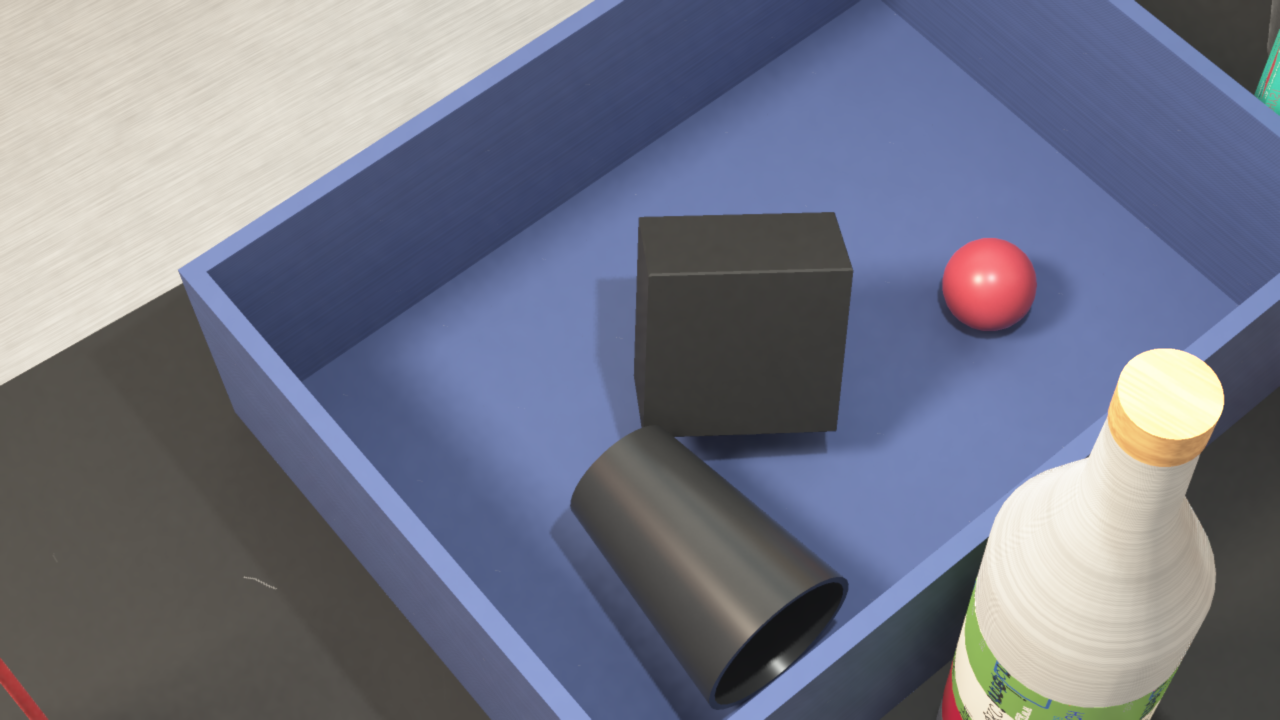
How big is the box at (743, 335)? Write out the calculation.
Real size: about 9.6 cm
Opposite edges: (740, 214), (746, 434)
Apparent size = sqrt((746 - 740)^2 + (434 - 214)^2) = 220 px
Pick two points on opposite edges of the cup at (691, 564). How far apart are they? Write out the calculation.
Real size: about 6.3 cm
Opposite edges: (644, 612), (753, 503)
Apparent size = sqrt((753 - 644)^2 + (612 - 503)^2) = 154 px
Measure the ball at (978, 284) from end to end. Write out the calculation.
Real size: about 4.2 cm
Opposite edges: (942, 284), (1036, 284)
Apparent size = 1036 - 942 = 94 px
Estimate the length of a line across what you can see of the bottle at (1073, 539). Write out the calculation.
Real size: about 7.3 cm
Opposite edges: (996, 517), (1214, 580)
Apparent size = sqrt((1214 - 996)^2 + (580 - 517)^2) = 227 px
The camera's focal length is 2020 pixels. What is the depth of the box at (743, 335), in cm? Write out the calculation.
Distance from the camera = focal length * real size / apparent size = 2020 * 9.6 / 220 = 88.1 cm
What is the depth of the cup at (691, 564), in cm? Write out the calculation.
Distance from the camera = focal length * real size / apparent size = 2020 * 6.3 / 154 = 82.6 cm
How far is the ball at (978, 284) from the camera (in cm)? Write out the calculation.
Distance from the camera = focal length * real size / apparent size = 2020 * 4.2 / 94 = 90.3 cm
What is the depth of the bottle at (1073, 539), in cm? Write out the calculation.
Distance from the camera = focal length * real size / apparent size = 2020 * 7.3 / 227 = 65.0 cm
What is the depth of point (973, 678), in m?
0.733
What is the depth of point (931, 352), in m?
0.934
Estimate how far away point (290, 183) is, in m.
1.881
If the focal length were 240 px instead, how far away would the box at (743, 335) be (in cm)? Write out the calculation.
Distance from the camera = focal length * real size / apparent size = 240 * 9.6 / 220 = 10.5 cm
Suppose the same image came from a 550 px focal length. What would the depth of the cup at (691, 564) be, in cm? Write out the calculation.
Distance from the camera = focal length * real size / apparent size = 550 * 6.3 / 154 = 22.5 cm
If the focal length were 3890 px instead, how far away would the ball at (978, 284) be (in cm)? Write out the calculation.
Distance from the camera = focal length * real size / apparent size = 3890 * 4.2 / 94 = 173.8 cm
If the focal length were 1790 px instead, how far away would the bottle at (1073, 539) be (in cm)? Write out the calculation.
Distance from the camera = focal length * real size / apparent size = 1790 * 7.3 / 227 = 57.6 cm
